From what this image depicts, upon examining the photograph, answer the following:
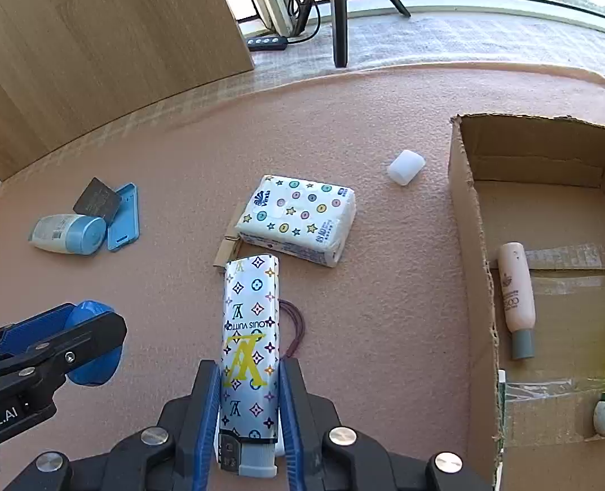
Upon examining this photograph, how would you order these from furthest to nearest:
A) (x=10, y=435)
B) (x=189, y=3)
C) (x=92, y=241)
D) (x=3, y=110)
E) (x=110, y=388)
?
(x=3, y=110)
(x=189, y=3)
(x=92, y=241)
(x=110, y=388)
(x=10, y=435)

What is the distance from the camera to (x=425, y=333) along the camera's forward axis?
203 millimetres

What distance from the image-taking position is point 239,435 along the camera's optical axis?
100mm

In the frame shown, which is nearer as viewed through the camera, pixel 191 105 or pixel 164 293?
pixel 164 293

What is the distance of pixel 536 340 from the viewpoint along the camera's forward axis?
17.8 cm

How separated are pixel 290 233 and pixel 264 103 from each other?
7.98 inches

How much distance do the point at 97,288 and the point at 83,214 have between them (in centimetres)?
11.3

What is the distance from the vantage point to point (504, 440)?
0.15 meters

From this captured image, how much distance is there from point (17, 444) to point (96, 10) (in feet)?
1.70

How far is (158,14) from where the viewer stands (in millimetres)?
339

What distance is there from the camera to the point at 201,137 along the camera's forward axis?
1.169 feet

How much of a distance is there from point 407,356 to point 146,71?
45.5cm

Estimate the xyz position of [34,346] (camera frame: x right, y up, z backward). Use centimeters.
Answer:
(-10.9, -4.0, -10.7)

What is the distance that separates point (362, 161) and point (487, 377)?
0.20 m

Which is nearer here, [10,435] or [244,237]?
[10,435]

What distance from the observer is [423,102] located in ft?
1.02

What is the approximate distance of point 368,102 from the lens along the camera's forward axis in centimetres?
32.6

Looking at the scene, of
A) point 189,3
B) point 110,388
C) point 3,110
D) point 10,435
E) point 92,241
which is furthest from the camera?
point 3,110

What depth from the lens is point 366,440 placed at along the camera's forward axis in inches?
2.95

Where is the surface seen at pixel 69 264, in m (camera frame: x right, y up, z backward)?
(-0.243, -0.016, -0.307)

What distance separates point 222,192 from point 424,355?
21.3 cm

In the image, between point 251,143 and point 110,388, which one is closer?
point 110,388

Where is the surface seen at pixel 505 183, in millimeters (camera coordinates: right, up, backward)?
(162, 52, -240)
